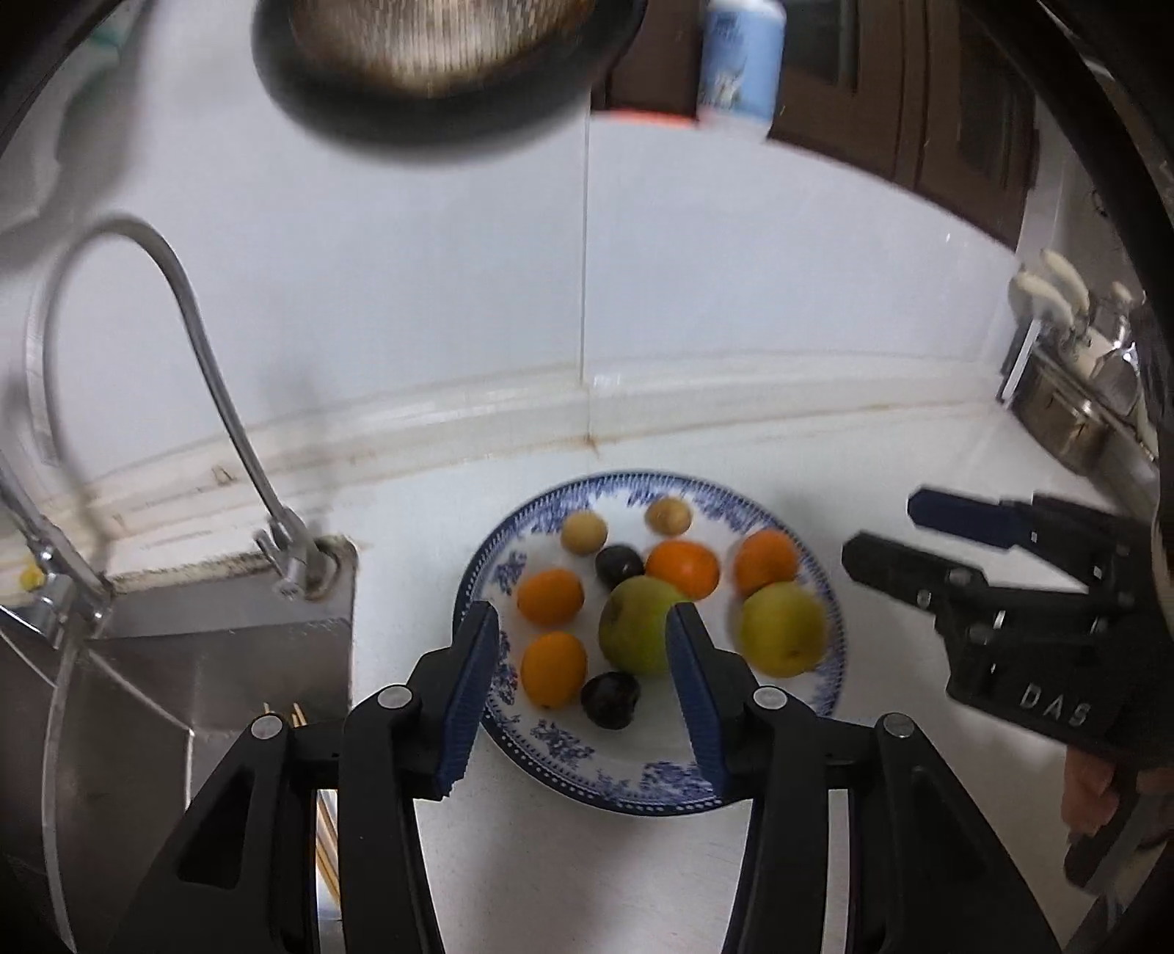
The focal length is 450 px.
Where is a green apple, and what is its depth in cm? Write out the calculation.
Pixel: (637, 607)
Edge pixels: (626, 671), (651, 577)
Size in the image = √((651 - 626)² + (671 - 577)²) = 97 px
Real size ≈ 4.6 cm
Depth = focal length · real size / size in the image = 450 · 4.6 / 97 = 21.3 cm
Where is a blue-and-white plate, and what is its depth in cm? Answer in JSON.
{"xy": [642, 770], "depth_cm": 17.7}
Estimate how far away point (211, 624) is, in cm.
23.9
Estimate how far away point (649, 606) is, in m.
0.200
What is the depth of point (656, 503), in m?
0.283
